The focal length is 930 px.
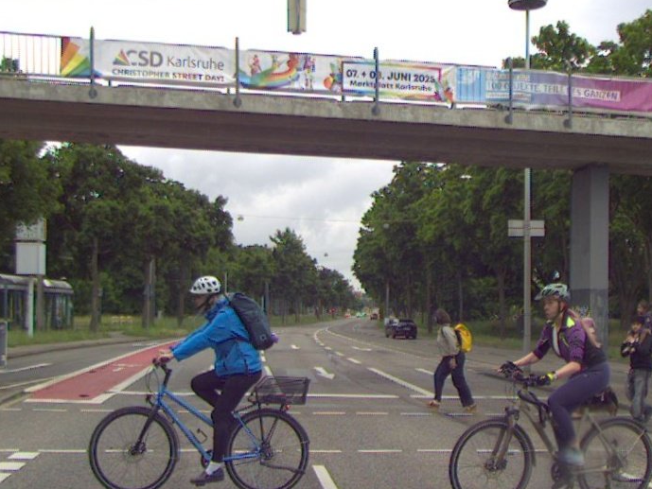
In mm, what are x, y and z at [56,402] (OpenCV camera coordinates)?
(-4036, 2276, 13851)

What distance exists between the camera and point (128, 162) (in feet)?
158

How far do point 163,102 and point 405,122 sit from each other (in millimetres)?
5108

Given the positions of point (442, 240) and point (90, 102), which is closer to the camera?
point (90, 102)

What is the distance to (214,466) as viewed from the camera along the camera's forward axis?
747cm

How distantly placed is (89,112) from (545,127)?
9.66 m

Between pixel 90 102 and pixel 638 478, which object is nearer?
pixel 638 478

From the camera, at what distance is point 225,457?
7.43m

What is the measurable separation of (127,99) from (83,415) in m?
8.10

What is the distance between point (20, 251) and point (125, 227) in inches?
404

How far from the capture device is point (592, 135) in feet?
68.7

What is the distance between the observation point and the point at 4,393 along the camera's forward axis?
48.5 ft

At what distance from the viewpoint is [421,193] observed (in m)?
68.7

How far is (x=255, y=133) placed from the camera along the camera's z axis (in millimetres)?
20168

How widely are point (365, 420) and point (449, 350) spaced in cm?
298

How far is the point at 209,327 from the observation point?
785cm

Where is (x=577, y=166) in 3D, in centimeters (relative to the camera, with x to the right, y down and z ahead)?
(586, -172, 2177)

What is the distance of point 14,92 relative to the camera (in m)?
18.3

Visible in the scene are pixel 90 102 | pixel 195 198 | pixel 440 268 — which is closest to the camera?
pixel 90 102

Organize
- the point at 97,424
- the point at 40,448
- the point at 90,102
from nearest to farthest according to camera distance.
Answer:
the point at 40,448 → the point at 97,424 → the point at 90,102

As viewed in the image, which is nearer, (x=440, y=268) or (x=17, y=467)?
(x=17, y=467)

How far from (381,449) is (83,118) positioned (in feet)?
39.5

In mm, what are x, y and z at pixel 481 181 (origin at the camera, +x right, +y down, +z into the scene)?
(8010, -3110, 48139)
